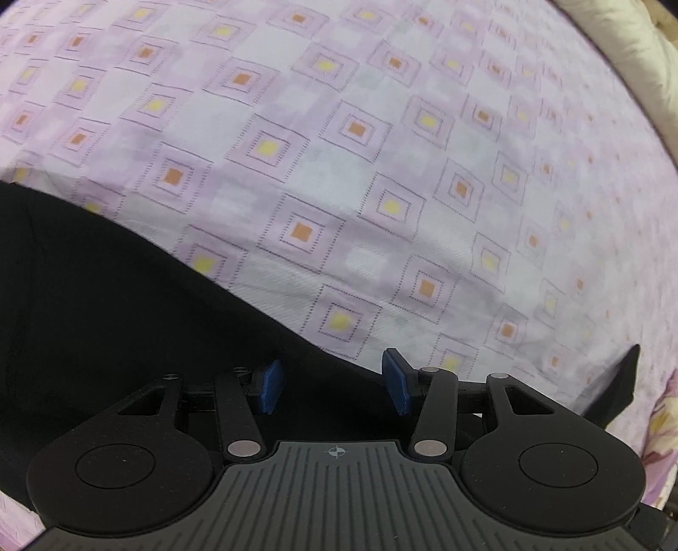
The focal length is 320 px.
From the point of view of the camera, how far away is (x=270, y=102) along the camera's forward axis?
0.169m

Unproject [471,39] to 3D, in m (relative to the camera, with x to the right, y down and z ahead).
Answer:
(0.130, -0.248, 0.219)

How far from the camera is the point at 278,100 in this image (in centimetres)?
17.0

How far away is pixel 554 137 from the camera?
241 mm

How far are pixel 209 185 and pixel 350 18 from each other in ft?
0.600

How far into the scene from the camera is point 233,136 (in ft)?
0.536

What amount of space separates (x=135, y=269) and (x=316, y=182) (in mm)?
112

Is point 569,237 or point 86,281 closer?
point 86,281

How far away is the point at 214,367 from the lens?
0.138 m

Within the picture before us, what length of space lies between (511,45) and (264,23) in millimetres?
274

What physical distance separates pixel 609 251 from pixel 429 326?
10.64 inches

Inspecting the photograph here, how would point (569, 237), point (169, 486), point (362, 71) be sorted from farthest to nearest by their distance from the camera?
point (569, 237), point (362, 71), point (169, 486)

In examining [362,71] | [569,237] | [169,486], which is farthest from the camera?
[569,237]

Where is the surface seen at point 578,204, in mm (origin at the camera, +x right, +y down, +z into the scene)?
(242, -84, 244)

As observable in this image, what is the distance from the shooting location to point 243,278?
16.5 centimetres

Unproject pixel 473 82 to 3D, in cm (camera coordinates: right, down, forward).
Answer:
(11.6, -18.1, 21.4)

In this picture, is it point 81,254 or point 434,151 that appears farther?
point 434,151

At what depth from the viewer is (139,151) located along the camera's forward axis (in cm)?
14.8

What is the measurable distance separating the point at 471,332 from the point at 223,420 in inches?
7.13

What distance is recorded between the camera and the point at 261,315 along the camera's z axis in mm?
142

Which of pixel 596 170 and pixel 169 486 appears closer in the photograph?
pixel 169 486

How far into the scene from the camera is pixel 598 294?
0.826 ft

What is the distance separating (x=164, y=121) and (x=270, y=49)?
8.9cm
